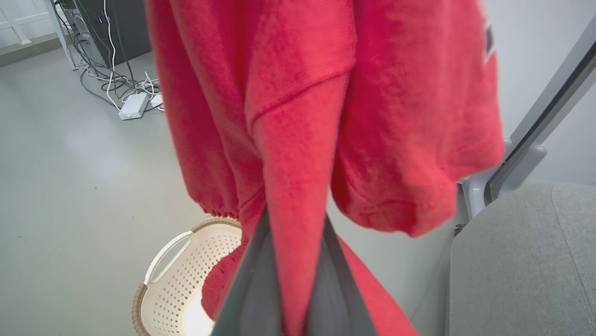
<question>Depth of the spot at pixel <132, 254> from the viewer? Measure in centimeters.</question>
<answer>Its depth is about 57.8 centimeters.</answer>
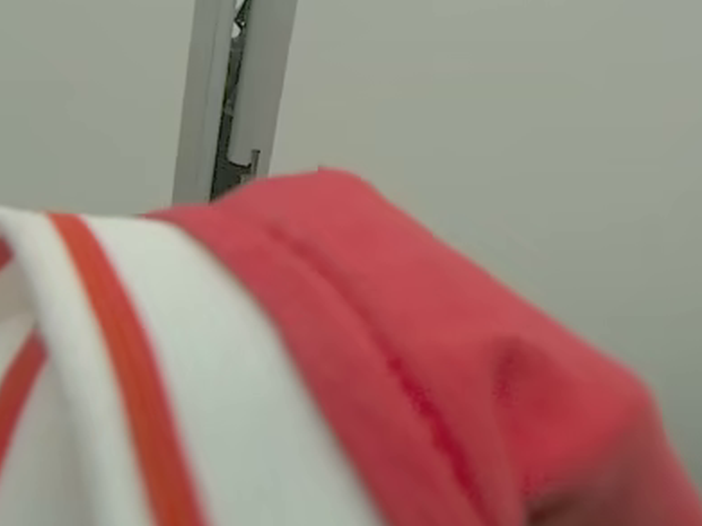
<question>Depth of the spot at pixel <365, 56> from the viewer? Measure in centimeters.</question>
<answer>Its depth is about 69.4 centimeters.</answer>
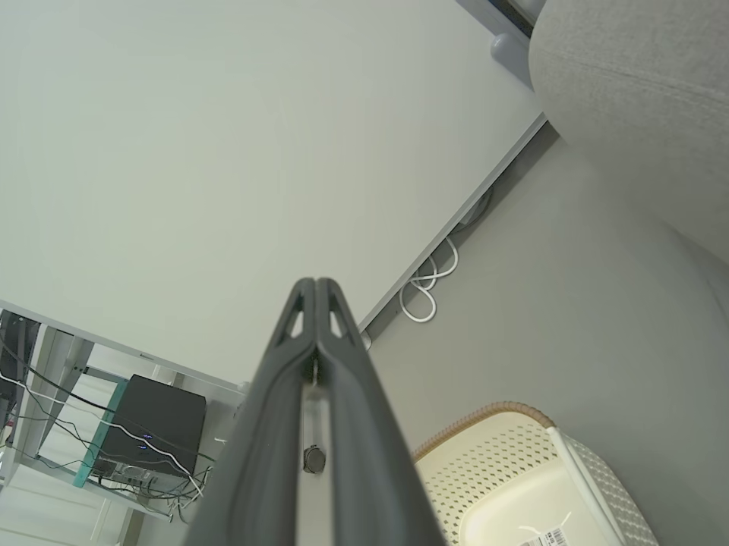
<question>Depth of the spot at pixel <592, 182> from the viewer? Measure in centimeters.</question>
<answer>Its depth is about 65.7 centimeters.</answer>
